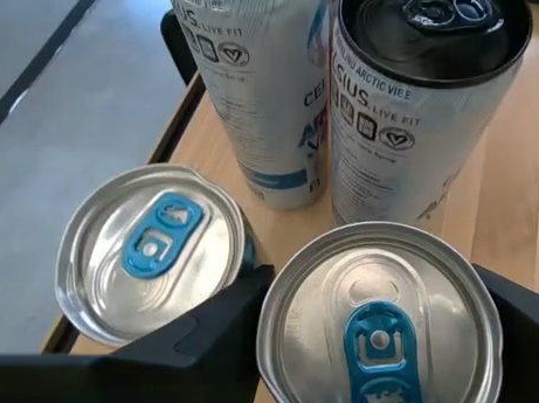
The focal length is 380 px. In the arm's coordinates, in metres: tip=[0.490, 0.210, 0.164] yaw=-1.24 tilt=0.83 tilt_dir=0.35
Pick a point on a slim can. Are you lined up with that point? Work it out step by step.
Slim can: pixel (380, 339)
Going straight down, the gripper lands at: (359, 280)
Error right in the picture: about 0.003 m
Error up in the picture: about -0.019 m
Picture right, in the arm's axes = (cos(yaw), sin(yaw)) = (cos(-1.24), sin(-1.24)) = (0.325, -0.946)
Picture up, in the arm's axes = (-sin(yaw), cos(yaw)) = (0.946, 0.325)
Move = error right * picture right + error up * picture up = 0.003 * (0.325, -0.946) + (-0.019) * (0.946, 0.325) = (-0.017, -0.009) m
New position = tip + move = (0.490, 0.210) + (-0.017, -0.009) = (0.473, 0.201) m
Length of the move = sqrt((-0.017)^2 + (-0.009)^2) = 0.019 m
Lined up (within 0.02 m)? 0.019 < 0.02, so yes
